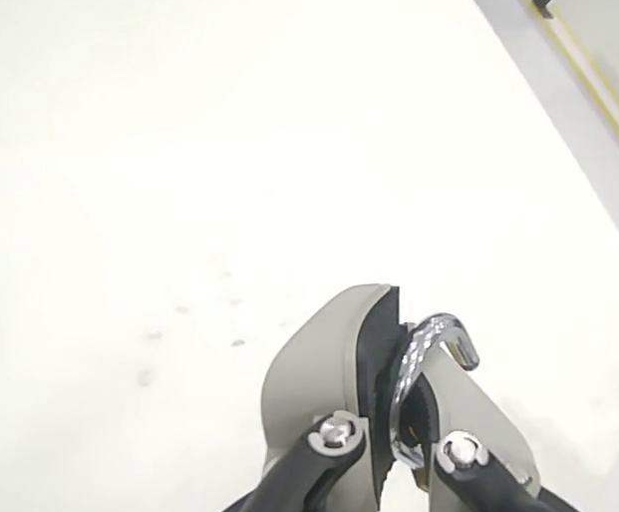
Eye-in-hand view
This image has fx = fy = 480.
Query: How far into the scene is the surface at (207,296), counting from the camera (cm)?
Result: The surface at (207,296) sits about 28.3 centimeters away.
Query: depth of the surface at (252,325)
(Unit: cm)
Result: That's 28.6 centimeters.
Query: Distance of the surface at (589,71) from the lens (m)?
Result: Roughly 2.646 meters.
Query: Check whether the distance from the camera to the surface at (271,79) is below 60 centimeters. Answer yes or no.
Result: yes
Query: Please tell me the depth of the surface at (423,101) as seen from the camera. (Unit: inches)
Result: Estimated at 18.8 inches.
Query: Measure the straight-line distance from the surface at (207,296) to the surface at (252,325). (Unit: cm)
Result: Roughly 2.9 centimeters.
